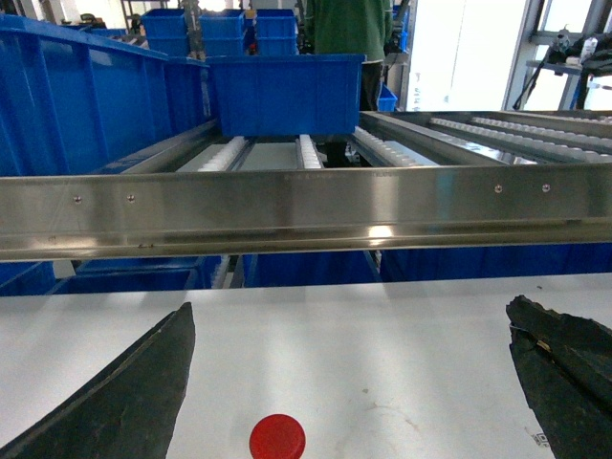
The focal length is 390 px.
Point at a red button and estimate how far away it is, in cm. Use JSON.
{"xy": [278, 437], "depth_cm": 26.1}
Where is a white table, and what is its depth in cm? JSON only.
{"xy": [382, 335], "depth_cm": 44.2}
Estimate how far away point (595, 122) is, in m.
0.92
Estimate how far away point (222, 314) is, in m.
0.47
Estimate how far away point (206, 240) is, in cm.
44.1
